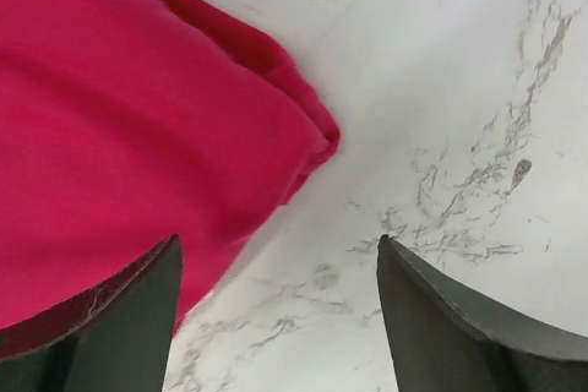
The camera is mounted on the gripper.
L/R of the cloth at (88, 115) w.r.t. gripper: left
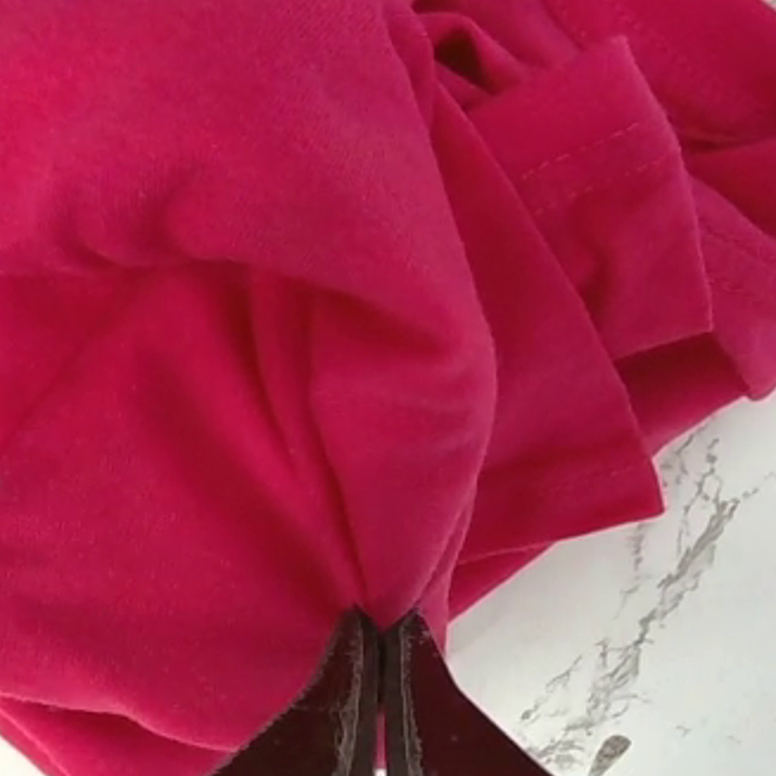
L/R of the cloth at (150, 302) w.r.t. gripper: left
